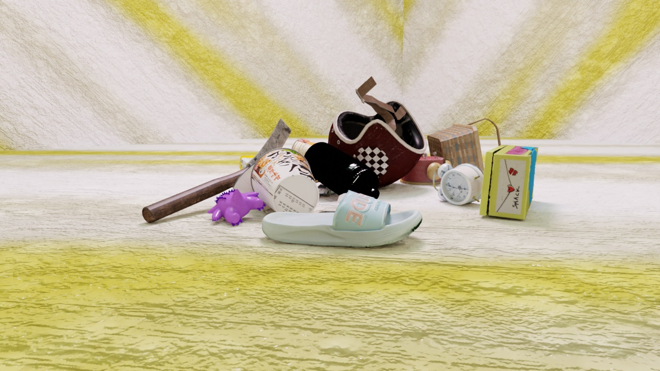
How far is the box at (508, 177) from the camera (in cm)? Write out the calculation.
Edges: (513, 145), (505, 218)
True size across the line of sight ≈ 14.3 cm
Size in pixels = √((513 - 505)² + (218 - 145)²) = 73 px
Focal length ≈ 470 px
Depth = focal length · true size / size in pixels = 470 · 14.3 / 73 = 92.1 cm
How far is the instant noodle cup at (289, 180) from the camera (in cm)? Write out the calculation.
Edges: (251, 186), (317, 186)
True size across the line of sight ≈ 12.4 cm
Size in pixels = 317 - 251 = 66 px
Depth = focal length · true size / size in pixels = 470 · 12.4 / 66 = 88.3 cm
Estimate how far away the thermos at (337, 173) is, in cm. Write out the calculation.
Edges: (305, 153), (378, 196)
True size across the line of sight ≈ 18.5 cm
Size in pixels = √((378 - 305)² + (196 - 153)²) = 85 px
Depth = focal length · true size / size in pixels = 470 · 18.5 / 85 = 102.3 cm
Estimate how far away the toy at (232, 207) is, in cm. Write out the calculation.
Edges: (212, 221), (256, 192)
True size across the line of sight ≈ 9.6 cm
Size in pixels = √((256 - 212)² + (221 - 192)²) = 53 px
Depth = focal length · true size / size in pixels = 470 · 9.6 / 53 = 85.1 cm
